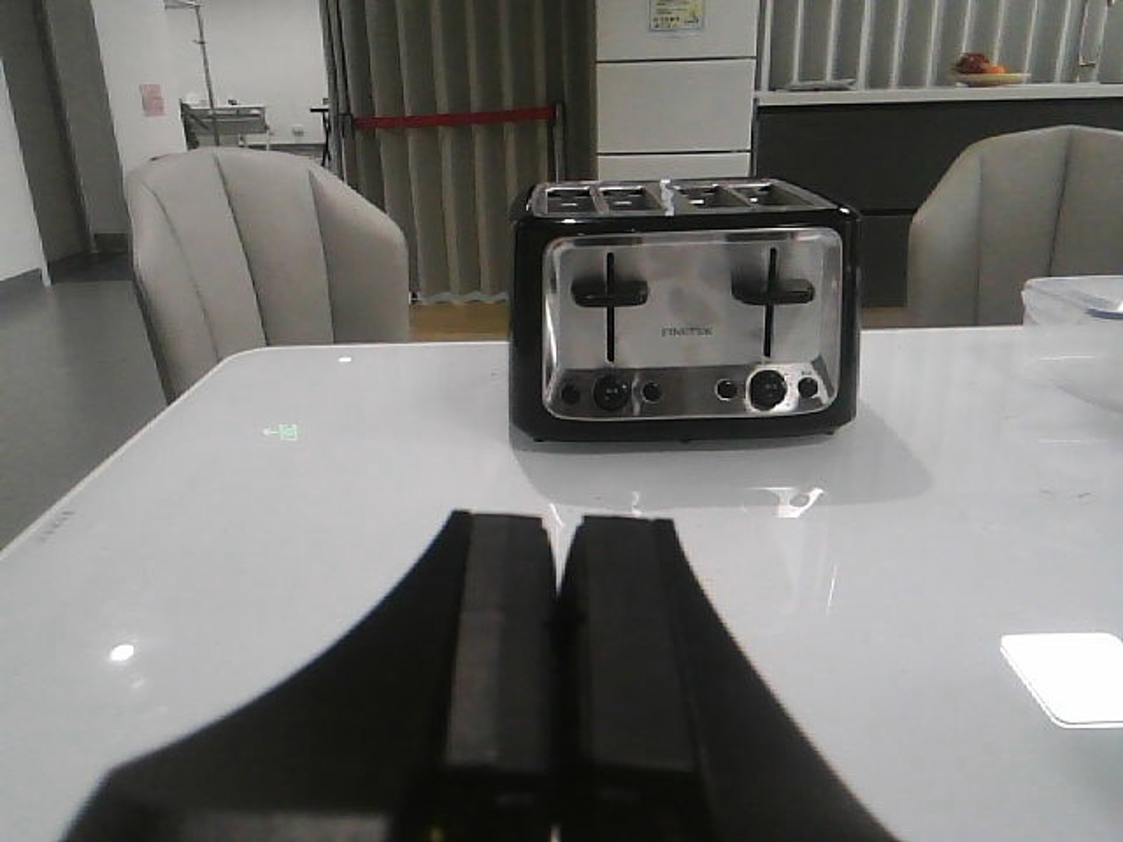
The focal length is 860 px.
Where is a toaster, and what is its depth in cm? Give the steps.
Position in the image: (685, 314)
Edge pixels: (511, 310), (857, 310)
Size in the image = 857 - 511 = 346 px
Real size ≈ 25.0 cm
Distance = focal length × real size / size in the image = 860 × 25.0 / 346 = 62.1 cm
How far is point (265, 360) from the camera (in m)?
0.891
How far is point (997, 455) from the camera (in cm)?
63.1
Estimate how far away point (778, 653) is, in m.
0.418
